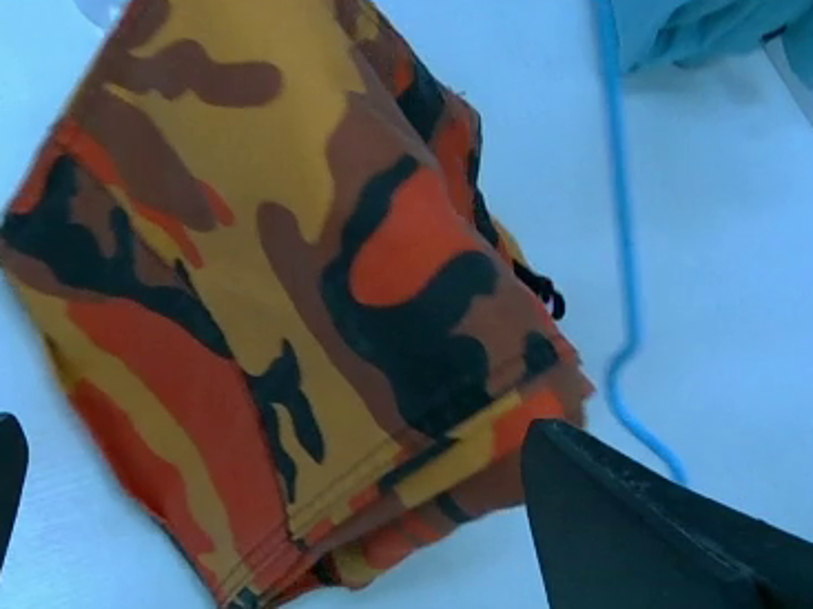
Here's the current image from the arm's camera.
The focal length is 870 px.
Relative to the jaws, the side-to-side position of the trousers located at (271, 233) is 0.3 in to the left.
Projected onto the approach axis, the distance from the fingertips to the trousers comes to 5.3 in.
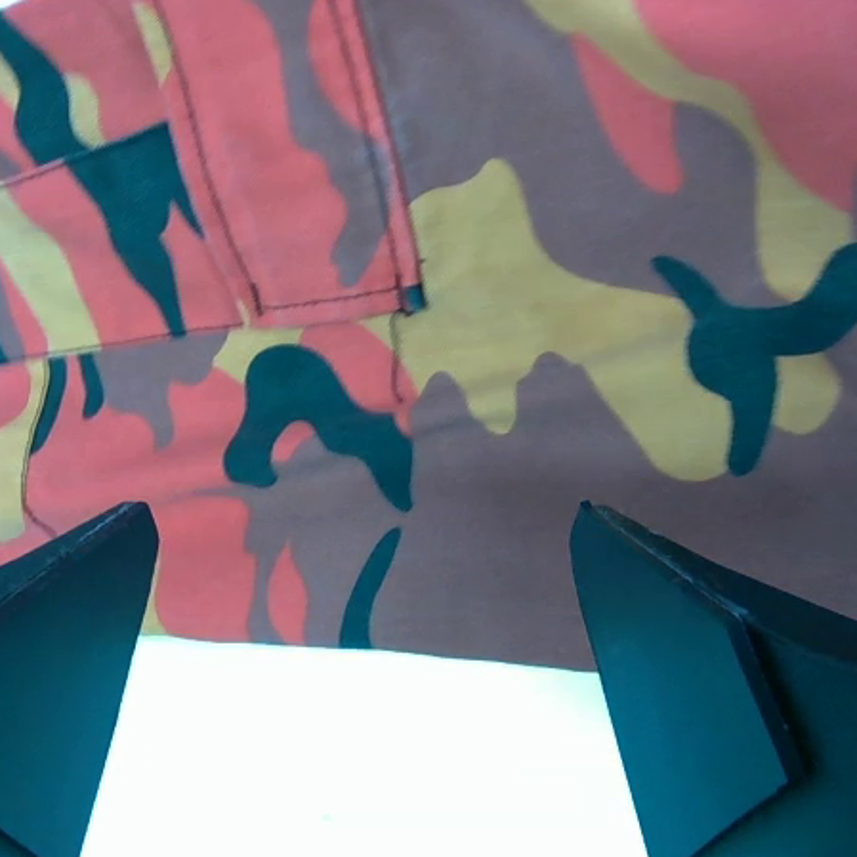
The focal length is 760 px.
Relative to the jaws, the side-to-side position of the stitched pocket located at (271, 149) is 1.0 in to the left.
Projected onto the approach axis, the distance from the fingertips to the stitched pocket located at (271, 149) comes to 4.6 in.
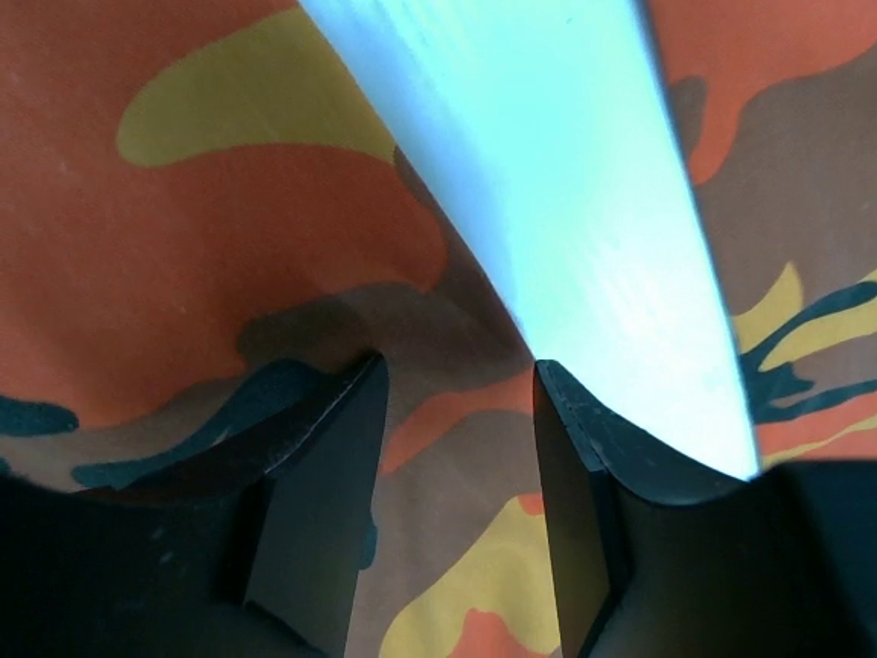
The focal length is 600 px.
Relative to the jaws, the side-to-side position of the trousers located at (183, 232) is 2.1 in to the left.
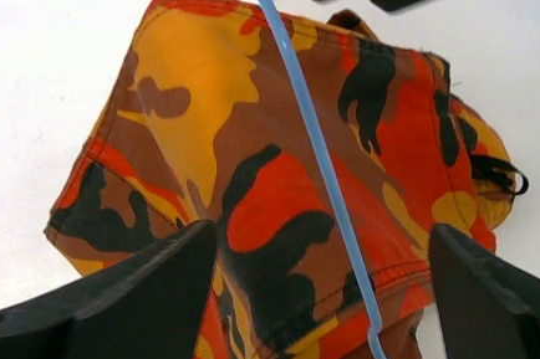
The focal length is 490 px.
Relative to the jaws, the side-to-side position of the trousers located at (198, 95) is 2.5 in to the left.
